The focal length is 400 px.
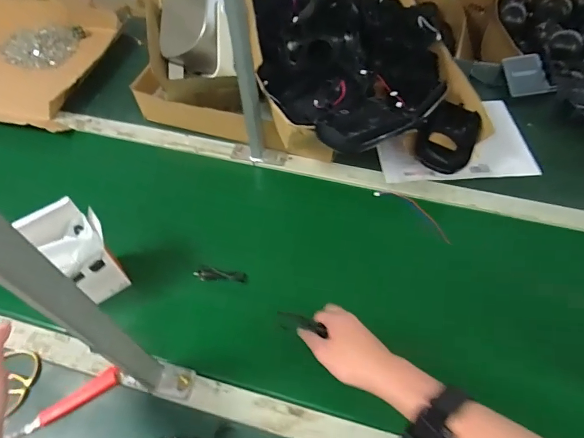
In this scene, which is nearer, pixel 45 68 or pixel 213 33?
pixel 213 33

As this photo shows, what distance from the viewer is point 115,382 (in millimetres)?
545

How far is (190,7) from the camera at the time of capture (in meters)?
0.72

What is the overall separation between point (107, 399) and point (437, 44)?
0.85 meters

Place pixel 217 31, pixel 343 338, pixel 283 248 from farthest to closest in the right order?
pixel 283 248 > pixel 217 31 > pixel 343 338

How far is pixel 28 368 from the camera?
1.828 feet

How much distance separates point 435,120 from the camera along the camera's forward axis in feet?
2.47

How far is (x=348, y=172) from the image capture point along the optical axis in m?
0.76

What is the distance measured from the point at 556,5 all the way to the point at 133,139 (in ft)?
5.43

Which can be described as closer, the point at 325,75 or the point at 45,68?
the point at 325,75

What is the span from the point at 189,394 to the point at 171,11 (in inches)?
26.65

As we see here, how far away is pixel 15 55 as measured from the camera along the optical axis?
1009mm

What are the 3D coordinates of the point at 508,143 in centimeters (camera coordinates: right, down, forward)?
(42.0, -14.6, 76.8)

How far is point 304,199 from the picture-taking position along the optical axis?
828 millimetres

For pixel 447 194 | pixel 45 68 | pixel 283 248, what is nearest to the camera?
pixel 447 194

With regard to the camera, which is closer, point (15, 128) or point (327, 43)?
point (327, 43)

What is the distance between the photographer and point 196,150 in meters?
0.81

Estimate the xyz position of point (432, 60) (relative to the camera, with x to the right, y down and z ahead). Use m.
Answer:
(0.282, -0.317, 0.792)

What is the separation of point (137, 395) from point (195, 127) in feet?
1.88

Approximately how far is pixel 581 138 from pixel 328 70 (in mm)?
503

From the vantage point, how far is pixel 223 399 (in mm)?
536

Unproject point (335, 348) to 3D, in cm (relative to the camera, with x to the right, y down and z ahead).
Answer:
(4.7, 13.9, 42.5)

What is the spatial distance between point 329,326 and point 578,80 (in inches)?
30.48
